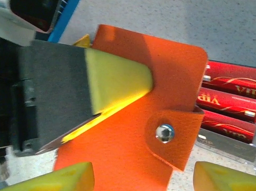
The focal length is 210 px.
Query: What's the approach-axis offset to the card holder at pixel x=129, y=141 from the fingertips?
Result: 0.029m
